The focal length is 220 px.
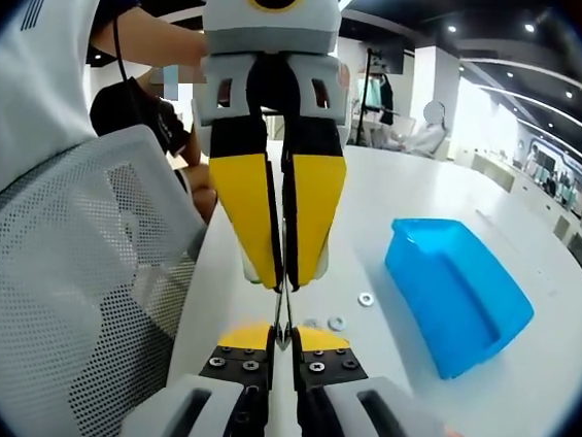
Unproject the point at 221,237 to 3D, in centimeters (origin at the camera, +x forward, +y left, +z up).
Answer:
(25.4, 8.3, -2.3)

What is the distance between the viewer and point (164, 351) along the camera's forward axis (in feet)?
0.444

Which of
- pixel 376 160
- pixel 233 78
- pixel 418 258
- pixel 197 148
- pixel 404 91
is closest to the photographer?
pixel 233 78

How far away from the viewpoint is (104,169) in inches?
6.19

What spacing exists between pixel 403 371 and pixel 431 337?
0.039 m

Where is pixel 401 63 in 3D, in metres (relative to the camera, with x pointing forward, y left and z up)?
(1.289, -0.915, 1.292)

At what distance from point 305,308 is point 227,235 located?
13.5cm

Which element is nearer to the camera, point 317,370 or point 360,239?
point 317,370

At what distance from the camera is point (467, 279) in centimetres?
19.5

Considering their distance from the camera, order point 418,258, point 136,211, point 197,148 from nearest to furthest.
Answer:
point 418,258 → point 136,211 → point 197,148

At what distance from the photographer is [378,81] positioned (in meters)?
1.534

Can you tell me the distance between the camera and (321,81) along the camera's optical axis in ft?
0.320

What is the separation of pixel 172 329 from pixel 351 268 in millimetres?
191

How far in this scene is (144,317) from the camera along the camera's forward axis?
14.5 cm

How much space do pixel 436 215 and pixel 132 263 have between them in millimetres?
466

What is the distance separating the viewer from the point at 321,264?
75mm

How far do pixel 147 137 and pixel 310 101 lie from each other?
207 millimetres

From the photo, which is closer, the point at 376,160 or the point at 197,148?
the point at 376,160

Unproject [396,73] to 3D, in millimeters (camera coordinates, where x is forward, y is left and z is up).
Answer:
(1383, -890, 1231)

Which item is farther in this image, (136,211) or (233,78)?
(136,211)

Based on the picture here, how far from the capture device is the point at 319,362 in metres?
0.073

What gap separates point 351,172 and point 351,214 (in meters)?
0.202

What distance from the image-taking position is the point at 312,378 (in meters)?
0.062
